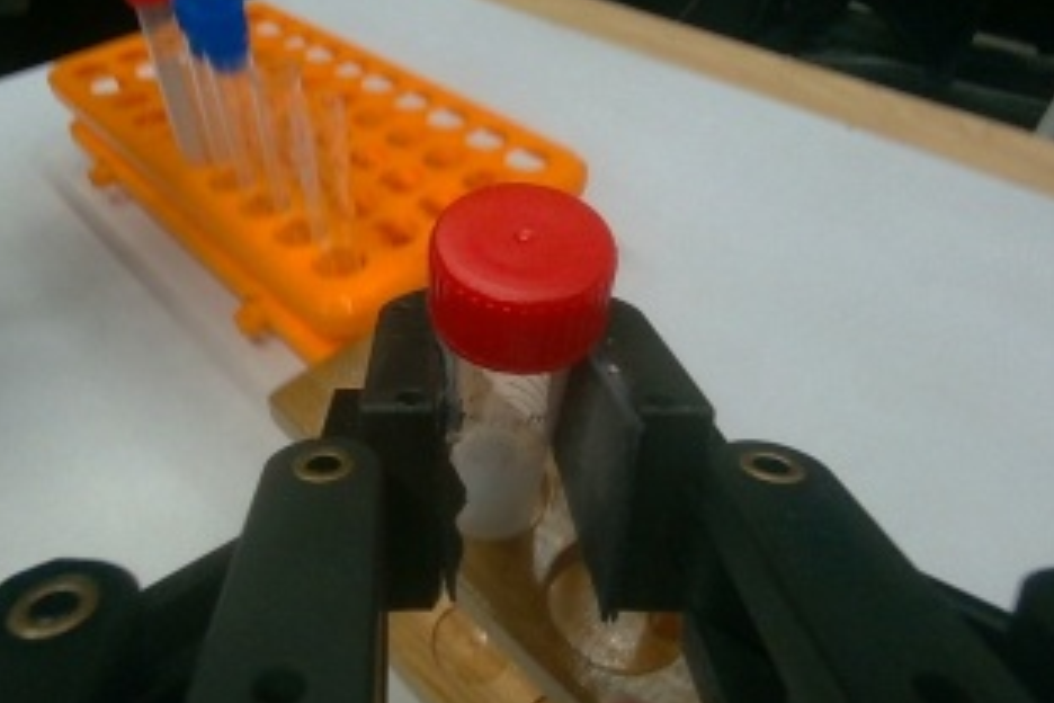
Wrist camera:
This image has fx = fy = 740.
Query: Suppose the blue cap @ (211, 15) and the red cap @ (525, 248) swapped positions. From the camera's view, which side of the red cap @ (525, 248) would the blue cap @ (211, 15) sit on, left or right?
A: left
B: right
Result: B
Query: In a left-right mirrored copy of the photo, which side of the red cap @ (525, 248) is the blue cap @ (211, 15) on, right or left?
A: right
B: left
Result: A
Query: Which of the blue cap @ (211, 15) or the red cap @ (525, 248) could a straight wire from the camera reach using the shorter length?
A: the blue cap
B: the red cap
Result: B
Query: First claim: the blue cap @ (211, 15) is closer to the camera than the red cap @ (525, 248). Second claim: the red cap @ (525, 248) is closer to the camera than the blue cap @ (211, 15). Which should be rejected, the second claim or the first claim?
A: the first claim
B: the second claim
Result: A
